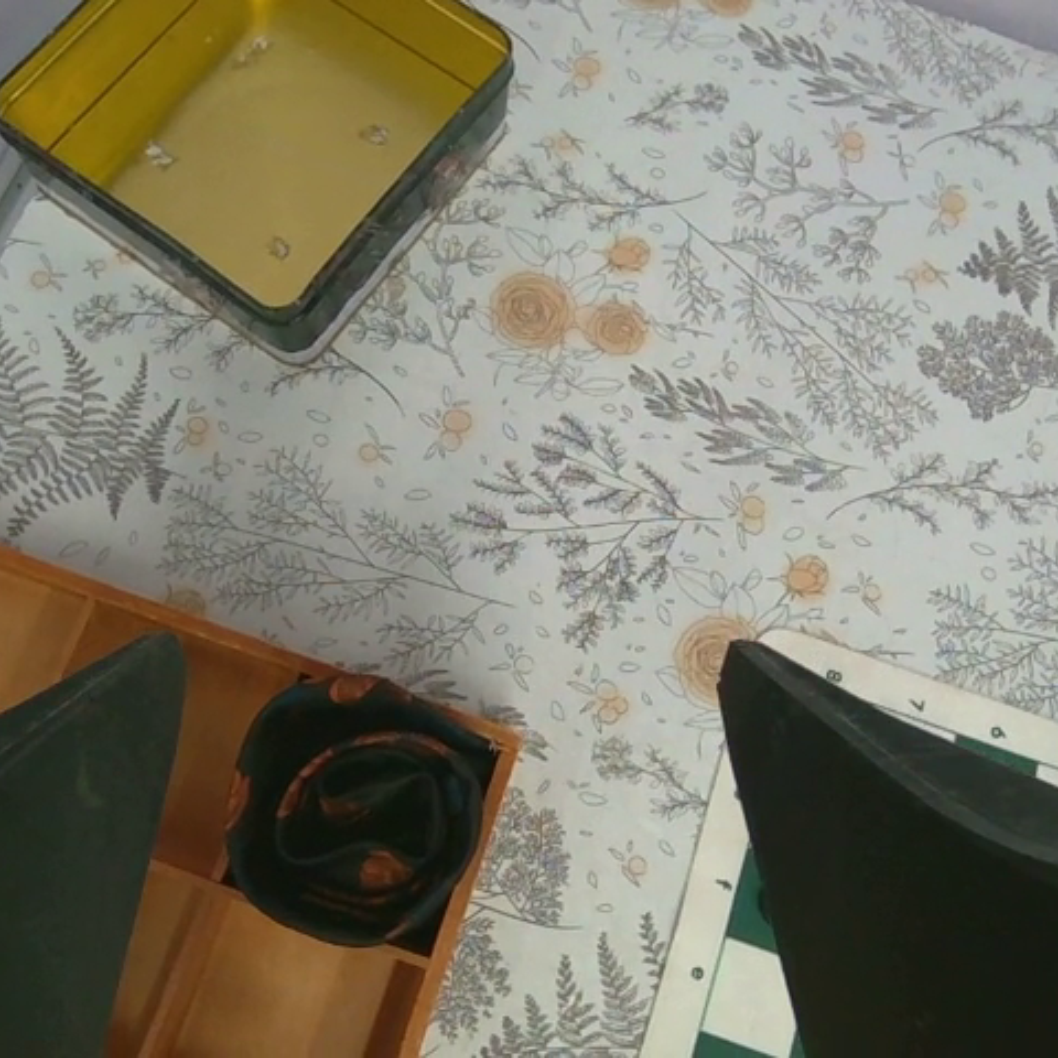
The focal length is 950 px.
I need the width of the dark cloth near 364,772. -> 0.086m
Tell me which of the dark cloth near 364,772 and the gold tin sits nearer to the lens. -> the dark cloth
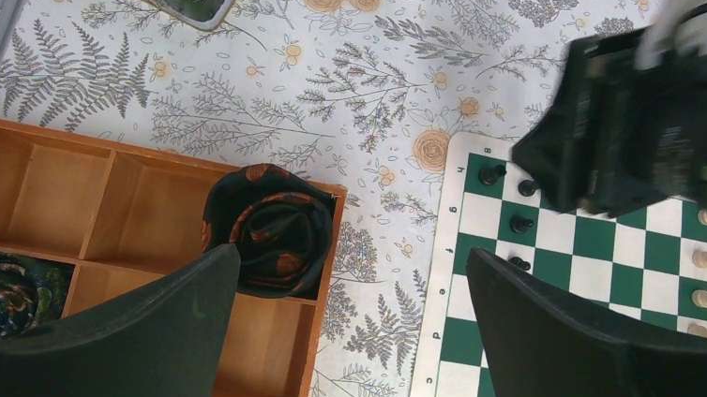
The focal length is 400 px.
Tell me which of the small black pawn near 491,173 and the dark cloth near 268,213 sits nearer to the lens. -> the dark cloth
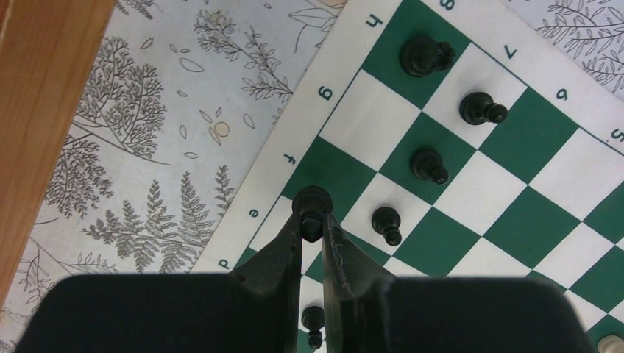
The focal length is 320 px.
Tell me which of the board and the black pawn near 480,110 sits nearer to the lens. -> the black pawn
